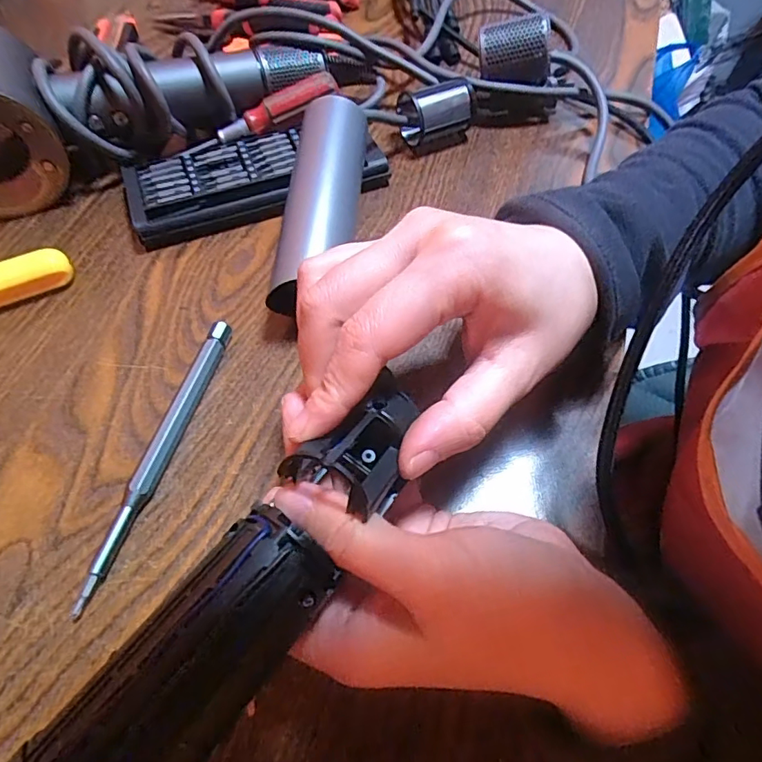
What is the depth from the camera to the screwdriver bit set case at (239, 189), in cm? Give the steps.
Edges: (127, 213), (377, 145)
True size across the view ≈ 16.4 cm
Apparent size = √((377 − 127)² + (213 − 145)²) = 259 px
Focal length ≈ 500 px
Depth = focal length × true size / apparent size = 500 × 16.4 / 259 = 31.7 cm
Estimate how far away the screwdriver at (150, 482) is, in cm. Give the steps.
Edges: (229, 324), (71, 619)
True size across the view ≈ 14.8 cm
Apparent size = √((229 − 71)² + (619 − 324)²) = 335 px
Depth = focal length × true size / apparent size = 500 × 14.8 / 335 = 22.1 cm
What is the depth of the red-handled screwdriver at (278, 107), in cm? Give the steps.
Edges: (218, 138), (334, 79)
True size across the view ≈ 8.5 cm
Apparent size = √((334 − 218)² + (138 − 79)²) = 130 px
Depth = focal length × true size / apparent size = 500 × 8.5 / 130 = 32.7 cm
